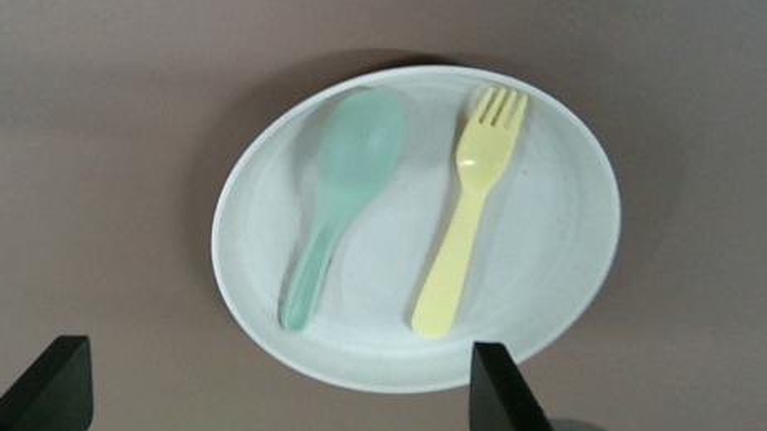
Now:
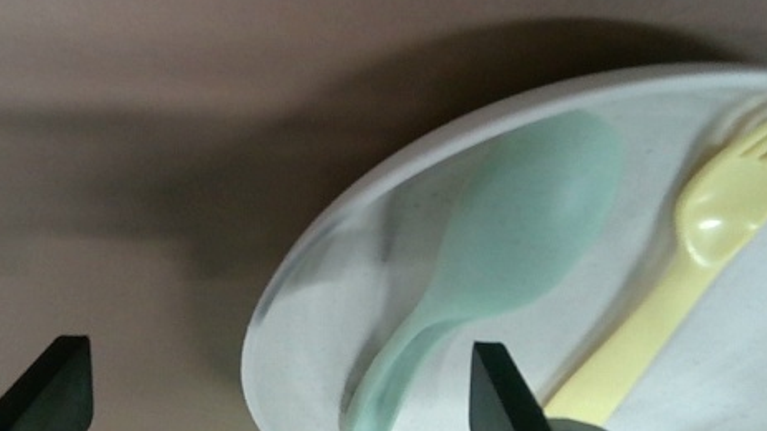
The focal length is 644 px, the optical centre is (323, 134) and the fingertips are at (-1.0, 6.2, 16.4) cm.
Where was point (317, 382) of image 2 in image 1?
[262, 278]
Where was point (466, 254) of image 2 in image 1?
[333, 174]
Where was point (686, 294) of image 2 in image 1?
[470, 212]
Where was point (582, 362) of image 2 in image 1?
[431, 269]
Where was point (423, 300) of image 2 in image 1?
[318, 212]
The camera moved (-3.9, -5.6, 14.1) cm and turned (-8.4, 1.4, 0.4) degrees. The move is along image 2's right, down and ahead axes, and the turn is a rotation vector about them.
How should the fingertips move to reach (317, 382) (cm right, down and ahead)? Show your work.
Match in image 1: (262, 278)
Lens distortion: small
Corrected for the turn = (262, 278) rotated by (8.4, -1.4, -0.4) degrees = (248, 182)
Parallax in y = 182 − 382 = -200 px
Pixels from centre = 182 − 134 = 48 px
Depth = (focal length × move down − pixels from centre × move ahead) / parallax = (644 × (-5.6) − 48 × 14.1) / (-200) = (-3606.4 − 676.8) / (-200) = -4283.2 / (-200) = 21.4 cm
Right of the camera = (x − centre x) × depth / focal length = (317 − 323) × 21.4 / 644 = -0.2 cm
Down from the camera = (y − centre y) × depth / focal length = (382 − 134) × 21.4 / 644 = 8.2 cm
From the fingertips = (right, down, depth) − fingertips = (-0.2, 8.2, 21.4) − (-1.0, 6.2, 16.4) = (0.8, 2.0, 5.0) cm
Between the fingers? no
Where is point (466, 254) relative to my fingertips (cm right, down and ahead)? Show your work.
Match in image 1: (333, 174)
Lens distortion: small
Corrected for the turn = (333, 174) rotated by (8.4, -1.4, -0.4) degrees = (317, 79)
Parallax in y = 79 − 254 = -175 px
Pixels from centre = 79 − 134 = -55 px
Depth = (focal length × move down − pixels from centre × move ahead) / parallax = (644 × (-5.6) − (-55) × 14.1) / (-175) = (-3606.4 − (-775.5)) / (-175) = -2830.9 / (-175) = 16.2 cm
Right of the camera = (x − centre x) × depth / focal length = (466 − 323) × 16.2 / 644 = 3.6 cm
Down from the camera = (y − centre y) × depth / focal length = (254 − 134) × 16.2 / 644 = 3.0 cm
From the fingertips = (right, down, depth) − fingertips = (3.6, 3.0, 16.2) − (-1.0, 6.2, 16.4) = (4.6, -3.2, -0.2) cm
Between the fingers? no
